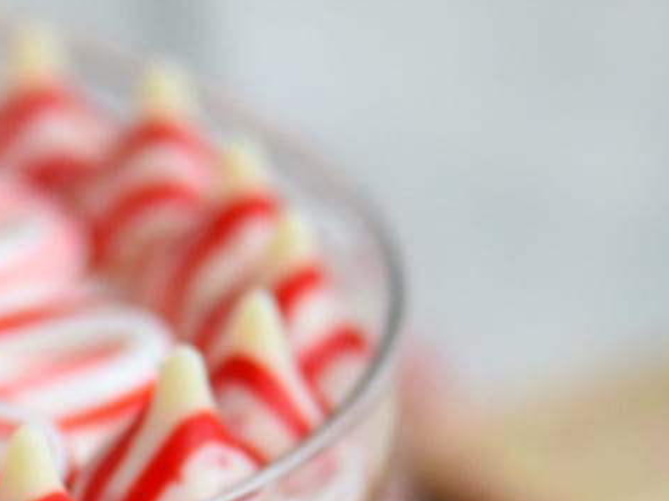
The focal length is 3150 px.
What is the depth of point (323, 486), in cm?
28.3
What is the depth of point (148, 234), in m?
0.336
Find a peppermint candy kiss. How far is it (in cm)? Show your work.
Location: (150, 175)
Opposite edges: (117, 275), (182, 72)
Size in pixels = √((182 - 117)² + (275 - 72)²) = 213 px
Physical size ≈ 2.3 cm
Distance from the camera = focal length · physical size / size in pixels = 3150 · 2.3 / 213 = 34.0 cm
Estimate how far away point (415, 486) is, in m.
0.441
